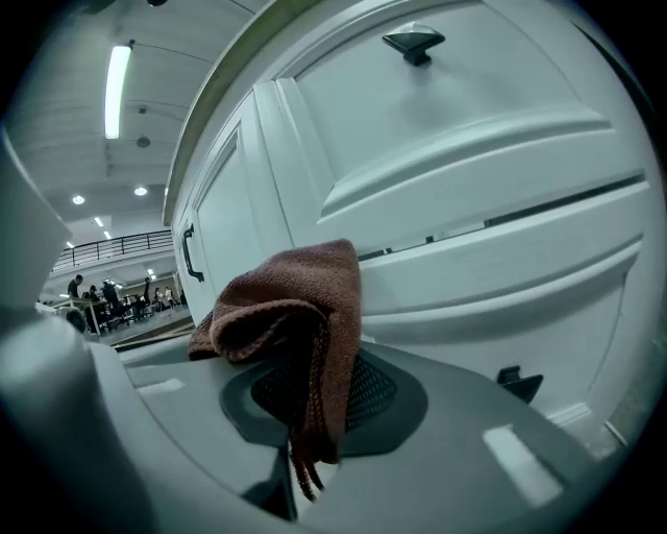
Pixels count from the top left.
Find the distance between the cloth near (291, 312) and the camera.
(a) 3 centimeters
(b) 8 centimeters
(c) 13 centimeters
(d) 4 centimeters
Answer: (b)
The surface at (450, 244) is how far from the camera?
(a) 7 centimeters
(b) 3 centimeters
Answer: (a)
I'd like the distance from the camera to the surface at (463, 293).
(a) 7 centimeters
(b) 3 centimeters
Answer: (a)
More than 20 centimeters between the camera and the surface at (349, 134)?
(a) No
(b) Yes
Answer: (a)
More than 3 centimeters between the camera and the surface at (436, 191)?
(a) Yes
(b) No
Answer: (a)
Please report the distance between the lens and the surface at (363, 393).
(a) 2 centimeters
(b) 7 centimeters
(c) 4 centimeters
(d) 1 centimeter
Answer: (b)
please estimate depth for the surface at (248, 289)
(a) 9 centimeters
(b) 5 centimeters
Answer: (a)
